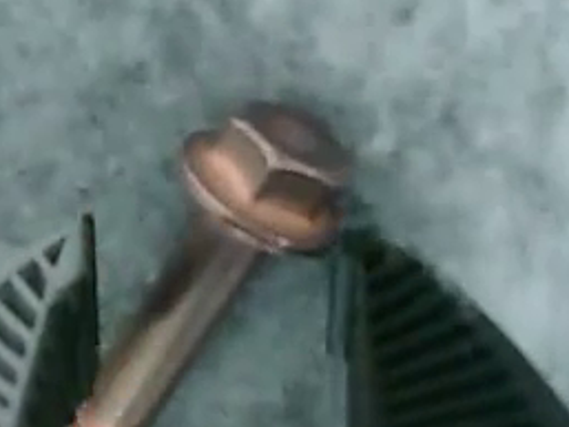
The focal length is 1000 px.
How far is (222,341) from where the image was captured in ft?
0.455

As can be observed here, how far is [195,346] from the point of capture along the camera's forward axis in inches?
5.21

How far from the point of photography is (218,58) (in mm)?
125

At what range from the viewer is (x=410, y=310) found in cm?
11.2

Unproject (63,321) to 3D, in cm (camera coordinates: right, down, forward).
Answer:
(-2.5, 1.2, 11.2)

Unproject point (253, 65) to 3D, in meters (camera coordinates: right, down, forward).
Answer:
(-0.004, -0.019, 0.125)

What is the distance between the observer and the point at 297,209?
120mm

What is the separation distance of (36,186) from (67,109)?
0.012 m

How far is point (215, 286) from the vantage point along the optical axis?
128mm

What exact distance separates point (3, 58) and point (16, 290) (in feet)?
0.111

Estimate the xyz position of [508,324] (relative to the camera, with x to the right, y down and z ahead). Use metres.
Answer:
(0.029, 0.014, 0.134)

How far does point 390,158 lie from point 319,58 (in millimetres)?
16

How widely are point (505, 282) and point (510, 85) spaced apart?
26 millimetres

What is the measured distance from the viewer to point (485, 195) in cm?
12.8

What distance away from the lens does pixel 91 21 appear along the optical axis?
0.125 m

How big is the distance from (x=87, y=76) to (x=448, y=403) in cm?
6.1

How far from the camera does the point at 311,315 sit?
0.447ft
